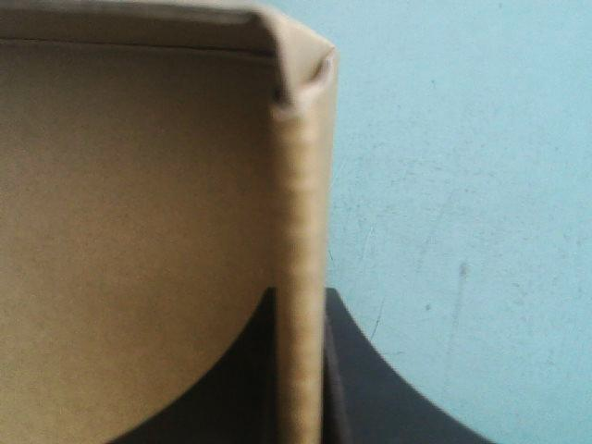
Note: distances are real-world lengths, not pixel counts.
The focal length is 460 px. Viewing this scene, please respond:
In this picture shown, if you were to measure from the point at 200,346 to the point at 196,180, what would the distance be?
6.1 centimetres

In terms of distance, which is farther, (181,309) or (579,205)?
(579,205)

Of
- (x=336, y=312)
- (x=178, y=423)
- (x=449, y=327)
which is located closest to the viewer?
(x=178, y=423)

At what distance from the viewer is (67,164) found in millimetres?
152

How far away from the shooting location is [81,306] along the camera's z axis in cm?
16.4

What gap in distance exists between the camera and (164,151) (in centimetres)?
15.0

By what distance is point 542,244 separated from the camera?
334 millimetres

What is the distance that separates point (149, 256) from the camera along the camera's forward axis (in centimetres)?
15.9

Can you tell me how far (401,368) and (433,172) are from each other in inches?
5.59

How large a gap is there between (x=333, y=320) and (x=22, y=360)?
0.13 m

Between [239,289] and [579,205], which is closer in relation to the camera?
[239,289]

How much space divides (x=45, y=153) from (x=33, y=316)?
60 millimetres

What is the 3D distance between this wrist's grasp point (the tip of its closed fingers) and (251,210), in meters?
0.05

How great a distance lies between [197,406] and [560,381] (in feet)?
1.09

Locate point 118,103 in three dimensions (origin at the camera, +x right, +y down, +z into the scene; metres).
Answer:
(-0.056, -0.031, 0.147)

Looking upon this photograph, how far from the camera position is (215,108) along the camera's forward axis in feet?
0.48

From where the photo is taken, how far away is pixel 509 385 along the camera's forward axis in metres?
0.32

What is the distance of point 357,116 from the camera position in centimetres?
34.8

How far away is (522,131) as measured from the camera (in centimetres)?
34.8

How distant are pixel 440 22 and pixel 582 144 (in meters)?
0.14

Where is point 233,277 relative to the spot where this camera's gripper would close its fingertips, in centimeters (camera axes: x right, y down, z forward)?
(-2.3, -0.5, 3.7)

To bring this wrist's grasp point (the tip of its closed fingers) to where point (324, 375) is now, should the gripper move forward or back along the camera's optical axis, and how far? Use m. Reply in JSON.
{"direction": "back", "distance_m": 0.039}

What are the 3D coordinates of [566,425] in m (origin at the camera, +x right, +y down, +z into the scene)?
(0.185, 0.154, 0.313)

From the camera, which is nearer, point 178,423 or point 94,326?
point 178,423

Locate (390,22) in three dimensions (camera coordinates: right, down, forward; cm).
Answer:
(7.6, -14.0, 36.3)

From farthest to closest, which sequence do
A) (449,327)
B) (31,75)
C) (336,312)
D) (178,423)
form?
(449,327)
(31,75)
(336,312)
(178,423)

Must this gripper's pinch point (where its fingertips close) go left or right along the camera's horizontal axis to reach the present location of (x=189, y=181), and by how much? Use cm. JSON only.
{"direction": "left", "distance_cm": 3.7}
